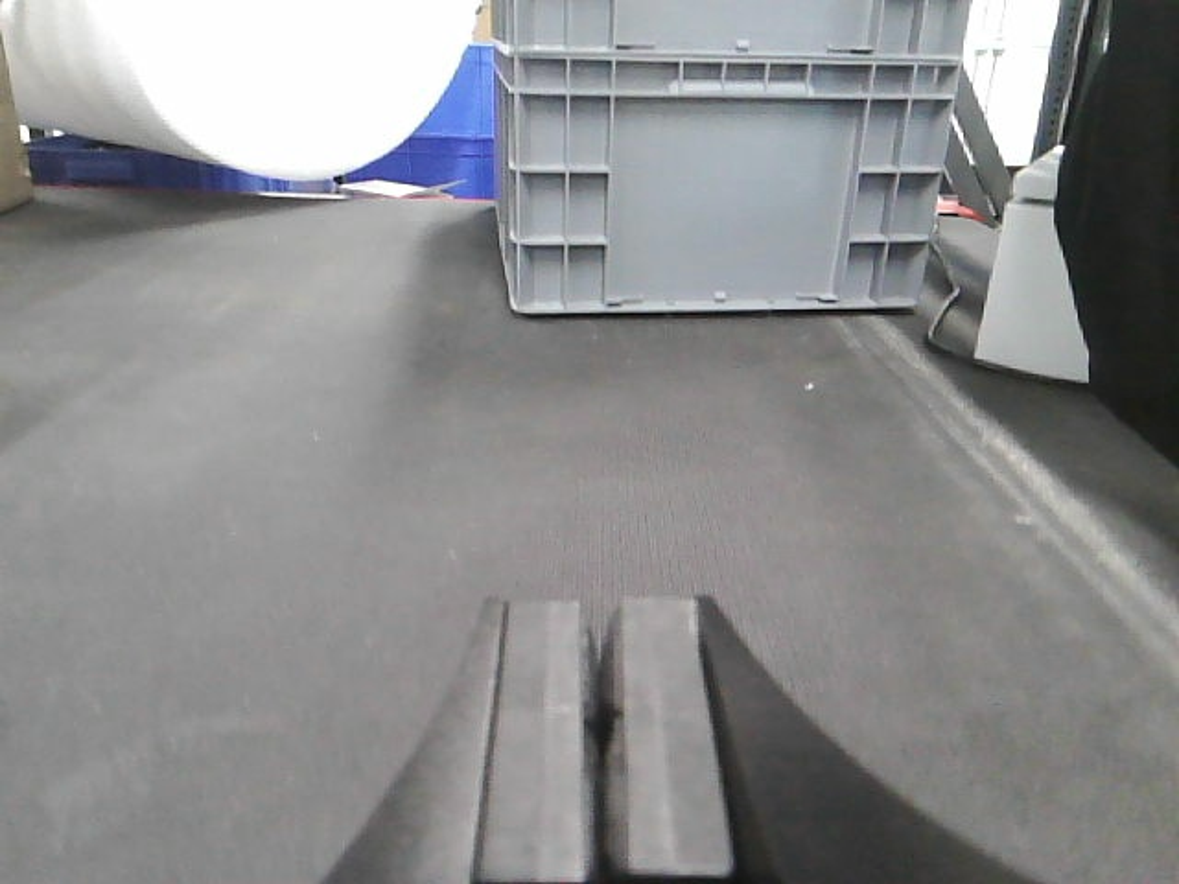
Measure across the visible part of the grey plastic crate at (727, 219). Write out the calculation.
Actual span ~ 22.3 cm
Endpoints: (727, 61), (727, 310)
Span in pixels = 310 - 61 = 249 px
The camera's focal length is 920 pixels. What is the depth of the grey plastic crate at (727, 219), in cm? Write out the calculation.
Depth = focal length * actual span / span in pixels = 920 * 22.3 / 249 = 82.4 cm
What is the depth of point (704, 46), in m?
0.80
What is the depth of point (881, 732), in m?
0.37
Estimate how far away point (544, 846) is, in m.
0.07
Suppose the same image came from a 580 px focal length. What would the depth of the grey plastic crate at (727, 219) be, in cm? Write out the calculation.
Depth = focal length * actual span / span in pixels = 580 * 22.3 / 249 = 51.9 cm
